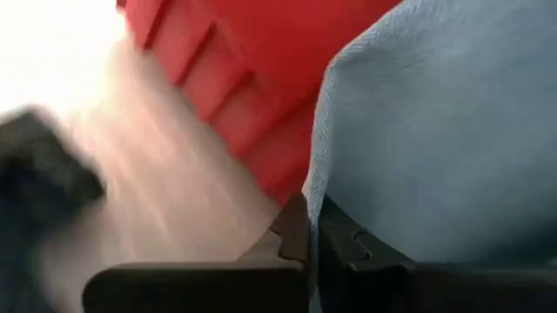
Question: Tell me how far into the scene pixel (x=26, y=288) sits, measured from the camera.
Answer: About 12.3 centimeters

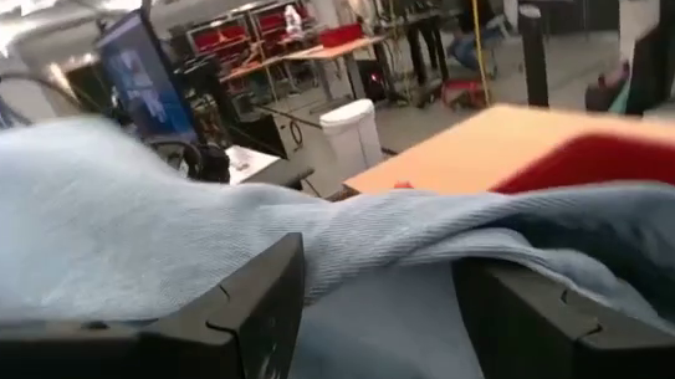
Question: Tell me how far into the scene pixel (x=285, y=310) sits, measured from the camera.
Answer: About 8.1 centimeters

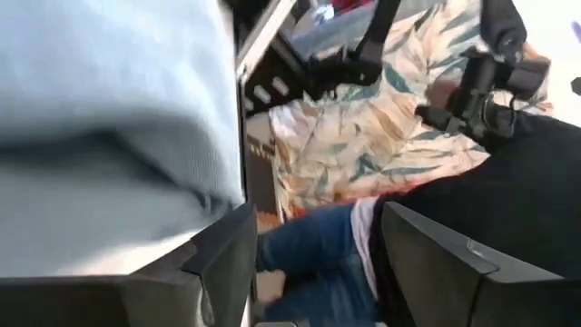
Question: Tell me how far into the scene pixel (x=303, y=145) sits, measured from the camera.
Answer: About 240.1 centimeters

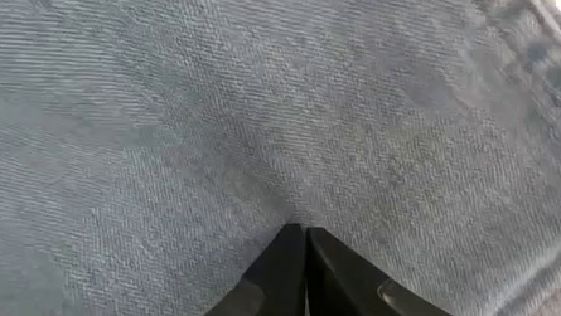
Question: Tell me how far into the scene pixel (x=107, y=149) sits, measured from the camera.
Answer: About 11.1 centimeters

